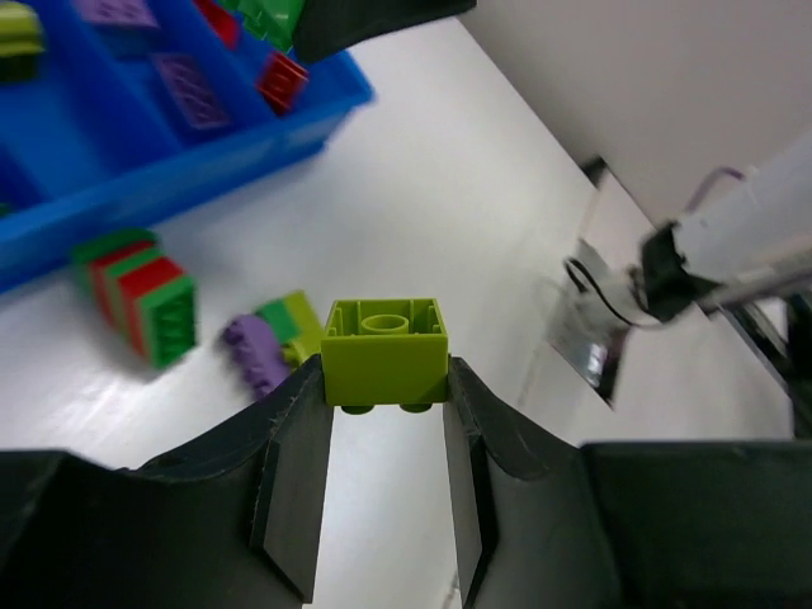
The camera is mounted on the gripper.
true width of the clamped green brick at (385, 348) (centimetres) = 3.2
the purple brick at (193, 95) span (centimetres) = 6.9
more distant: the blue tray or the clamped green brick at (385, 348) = blue tray
